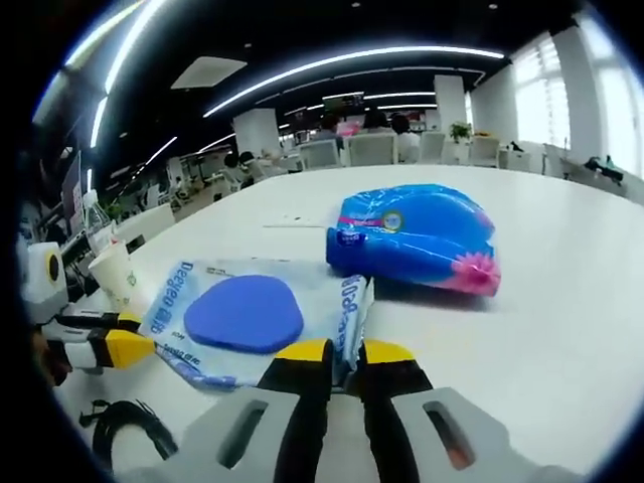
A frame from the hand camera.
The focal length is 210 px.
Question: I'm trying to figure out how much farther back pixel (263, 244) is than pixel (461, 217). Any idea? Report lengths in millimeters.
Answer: 155

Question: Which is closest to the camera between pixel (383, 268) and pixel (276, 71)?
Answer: pixel (383, 268)

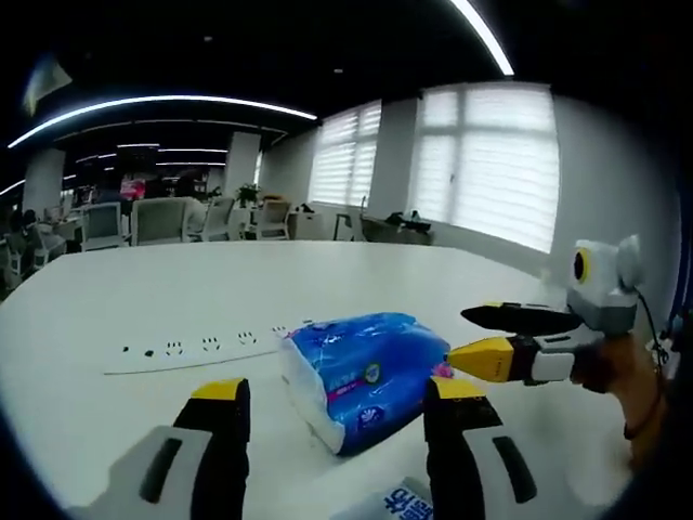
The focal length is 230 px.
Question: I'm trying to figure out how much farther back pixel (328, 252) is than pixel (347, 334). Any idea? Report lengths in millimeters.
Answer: 582

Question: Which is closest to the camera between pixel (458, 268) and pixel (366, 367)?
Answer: pixel (366, 367)

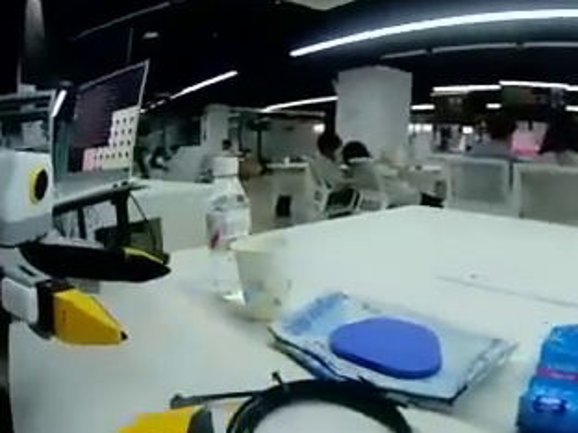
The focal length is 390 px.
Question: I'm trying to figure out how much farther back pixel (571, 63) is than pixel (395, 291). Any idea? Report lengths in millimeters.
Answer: 3578

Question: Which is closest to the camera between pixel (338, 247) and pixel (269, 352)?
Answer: pixel (269, 352)

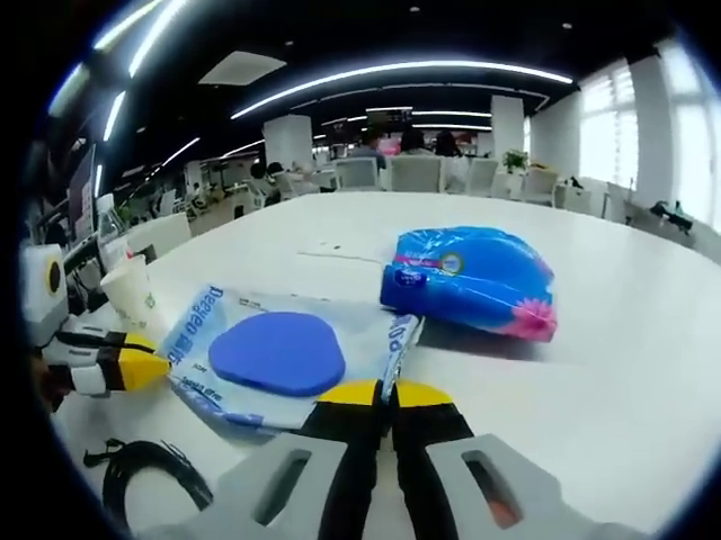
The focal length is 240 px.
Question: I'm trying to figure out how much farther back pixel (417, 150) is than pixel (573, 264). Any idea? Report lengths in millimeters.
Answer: 1536

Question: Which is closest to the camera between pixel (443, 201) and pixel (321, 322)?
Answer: pixel (321, 322)

